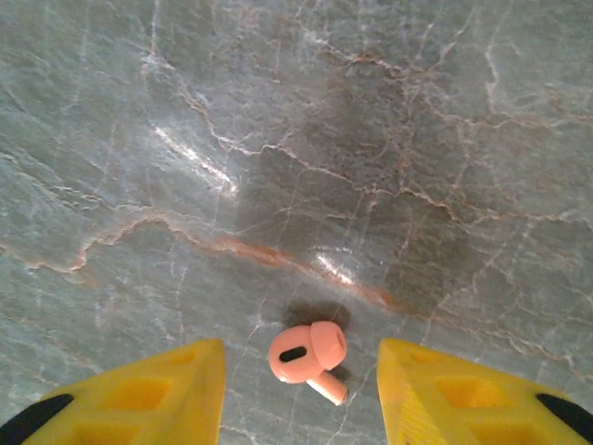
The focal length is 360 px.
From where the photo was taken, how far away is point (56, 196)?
10.8cm

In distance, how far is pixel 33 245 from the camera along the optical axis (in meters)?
0.119

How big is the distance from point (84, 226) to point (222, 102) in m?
0.062

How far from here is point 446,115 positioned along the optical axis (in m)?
0.079

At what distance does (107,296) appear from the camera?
123mm

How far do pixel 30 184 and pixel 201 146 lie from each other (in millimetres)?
59

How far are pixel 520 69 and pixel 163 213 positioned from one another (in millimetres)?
94

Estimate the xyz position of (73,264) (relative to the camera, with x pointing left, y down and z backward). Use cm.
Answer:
(7.5, 1.5, -11.9)

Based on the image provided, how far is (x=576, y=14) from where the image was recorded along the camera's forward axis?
0.220 ft

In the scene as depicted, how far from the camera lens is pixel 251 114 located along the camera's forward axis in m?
0.087

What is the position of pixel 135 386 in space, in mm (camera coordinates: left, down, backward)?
(32, 33, -70)

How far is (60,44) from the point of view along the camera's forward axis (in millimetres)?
88

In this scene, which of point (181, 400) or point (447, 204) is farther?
point (447, 204)

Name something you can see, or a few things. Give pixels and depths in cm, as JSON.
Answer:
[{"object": "coral earbud", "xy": [305, 359], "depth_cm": 10.4}, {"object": "table", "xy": [389, 130], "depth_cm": 8.2}]

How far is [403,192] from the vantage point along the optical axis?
0.088 m

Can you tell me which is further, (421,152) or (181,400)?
(421,152)

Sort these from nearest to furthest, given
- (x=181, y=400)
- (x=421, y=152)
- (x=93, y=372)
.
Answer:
(x=181, y=400) → (x=421, y=152) → (x=93, y=372)

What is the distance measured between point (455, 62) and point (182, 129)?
65mm
